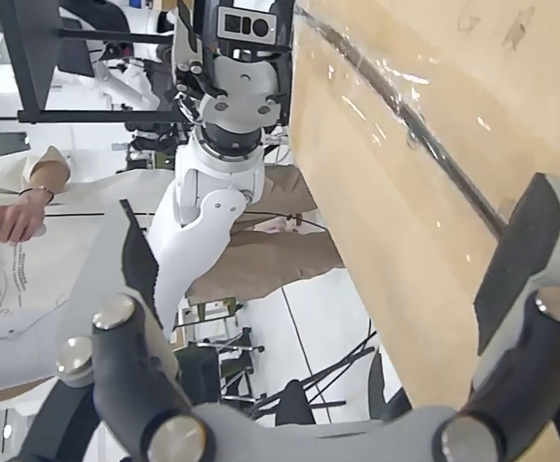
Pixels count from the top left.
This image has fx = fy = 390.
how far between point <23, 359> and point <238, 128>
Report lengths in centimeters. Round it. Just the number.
35

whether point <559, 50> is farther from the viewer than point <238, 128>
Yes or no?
no

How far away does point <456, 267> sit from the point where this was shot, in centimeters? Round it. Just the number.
16

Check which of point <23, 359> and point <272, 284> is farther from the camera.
point <272, 284>

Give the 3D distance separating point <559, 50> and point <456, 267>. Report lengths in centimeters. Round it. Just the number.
10

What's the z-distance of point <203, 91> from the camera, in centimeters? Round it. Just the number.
34

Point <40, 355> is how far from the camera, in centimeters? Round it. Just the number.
50

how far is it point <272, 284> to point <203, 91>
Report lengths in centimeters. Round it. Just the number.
81

